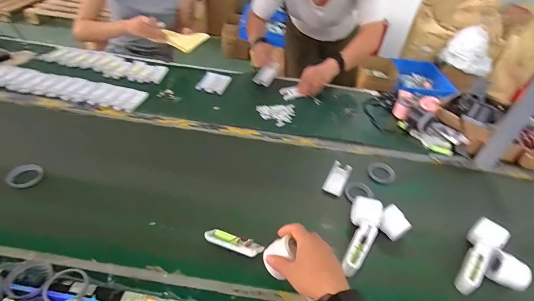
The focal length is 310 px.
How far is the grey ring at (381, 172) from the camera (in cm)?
76.6
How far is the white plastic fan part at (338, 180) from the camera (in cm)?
73.8
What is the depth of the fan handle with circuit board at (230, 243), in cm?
55.6
